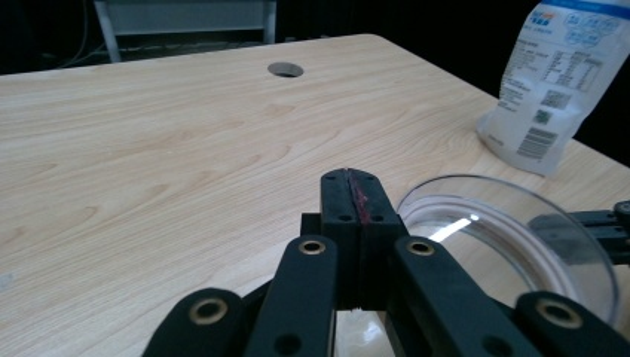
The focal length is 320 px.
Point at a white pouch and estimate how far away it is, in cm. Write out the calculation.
Position in the image: (571, 48)
Edges: (515, 48), (598, 100)
Size in the image = √((598 - 515)² + (100 - 48)²) = 98 px
Physical size ≈ 8.6 cm
Distance from the camera = focal length · physical size / size in the image = 320 · 8.6 / 98 = 28.1 cm
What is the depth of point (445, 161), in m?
0.336
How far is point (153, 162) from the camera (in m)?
0.276
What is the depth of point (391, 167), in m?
0.317
